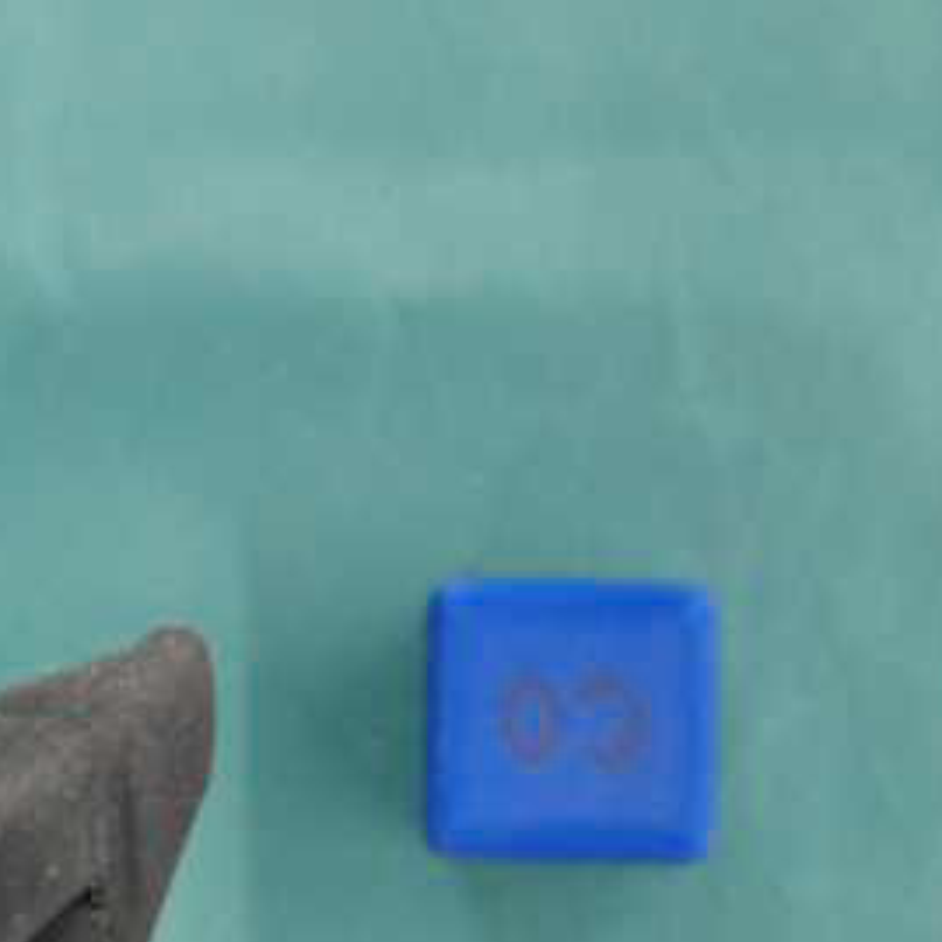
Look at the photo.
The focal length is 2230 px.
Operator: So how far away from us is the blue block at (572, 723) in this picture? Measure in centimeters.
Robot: Around 30.2 cm.
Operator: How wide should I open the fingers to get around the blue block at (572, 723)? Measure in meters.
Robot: 0.039 m
